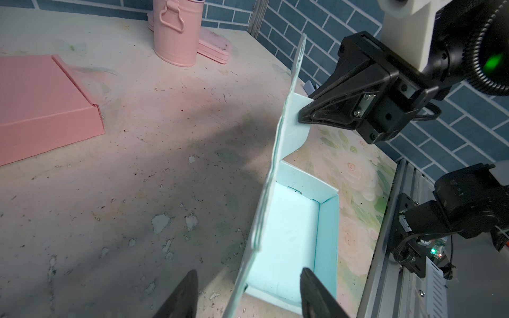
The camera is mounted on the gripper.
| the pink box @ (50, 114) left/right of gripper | left |
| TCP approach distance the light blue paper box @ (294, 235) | 14 centimetres |
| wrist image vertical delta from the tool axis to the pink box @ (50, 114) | up by 6 centimetres |
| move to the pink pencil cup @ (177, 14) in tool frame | left by 12 centimetres, up by 19 centimetres, forward by 36 centimetres |
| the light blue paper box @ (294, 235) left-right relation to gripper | right |
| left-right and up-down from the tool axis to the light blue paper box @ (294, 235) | right by 7 centimetres, down by 11 centimetres |
